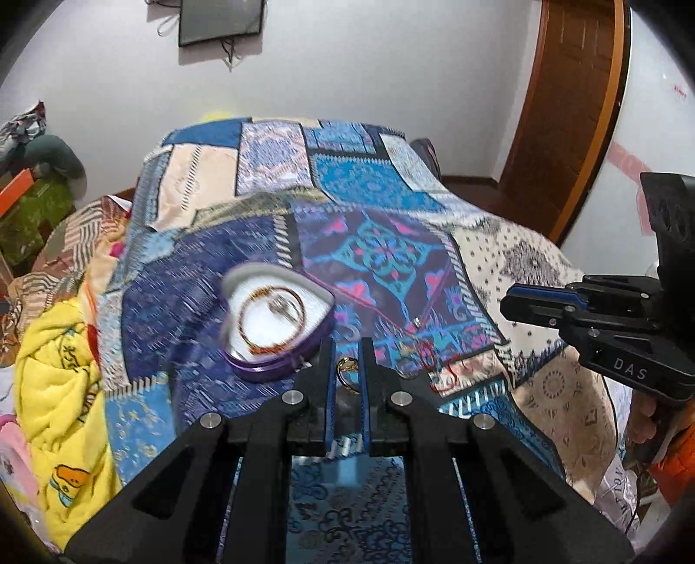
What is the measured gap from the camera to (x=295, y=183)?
0.542m

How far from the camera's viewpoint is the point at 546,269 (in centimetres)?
29.8

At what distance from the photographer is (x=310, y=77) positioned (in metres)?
1.074

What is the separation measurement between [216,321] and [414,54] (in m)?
1.665

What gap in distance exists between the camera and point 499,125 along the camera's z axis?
1600 mm

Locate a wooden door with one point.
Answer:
(569, 109)

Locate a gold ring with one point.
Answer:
[347,372]

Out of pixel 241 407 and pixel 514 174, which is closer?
pixel 241 407

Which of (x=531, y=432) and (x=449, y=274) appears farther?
(x=449, y=274)

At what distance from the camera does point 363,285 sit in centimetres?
26.9

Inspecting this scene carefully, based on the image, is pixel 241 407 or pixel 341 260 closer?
pixel 241 407

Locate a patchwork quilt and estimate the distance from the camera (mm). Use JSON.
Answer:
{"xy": [378, 251], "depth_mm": 291}

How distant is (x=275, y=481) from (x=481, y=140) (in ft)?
7.378

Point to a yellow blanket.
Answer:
(60, 361)

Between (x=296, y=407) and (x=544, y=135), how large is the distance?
86.94 inches

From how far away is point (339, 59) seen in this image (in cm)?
103.7

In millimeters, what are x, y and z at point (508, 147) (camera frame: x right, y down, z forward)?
(1304, -1076, 1698)

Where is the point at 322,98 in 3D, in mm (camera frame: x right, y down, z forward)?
(-144, -967, 1182)

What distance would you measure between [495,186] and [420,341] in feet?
7.443

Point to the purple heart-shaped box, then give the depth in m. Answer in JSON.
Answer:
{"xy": [279, 318], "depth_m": 0.210}

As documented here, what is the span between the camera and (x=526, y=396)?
0.203 m

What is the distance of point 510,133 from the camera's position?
1625mm
